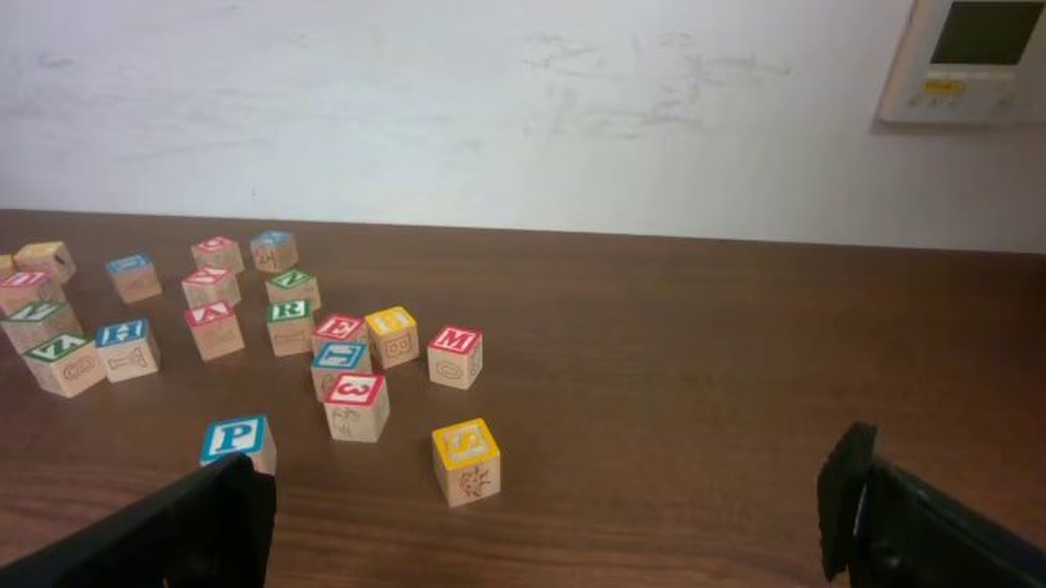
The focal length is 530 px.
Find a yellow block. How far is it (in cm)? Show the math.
Location: (466, 446)
Endpoints: (439, 452), (490, 435)
Size in pixels = sqrt((490 - 439)^2 + (452 - 435)^2) = 54 px
True size ≈ 3.0 cm
Distance = focal length * true size / size in pixels = 530 * 3.0 / 54 = 29.4 cm
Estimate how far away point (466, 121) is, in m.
0.575
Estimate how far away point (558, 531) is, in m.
0.280
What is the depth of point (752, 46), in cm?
52.3
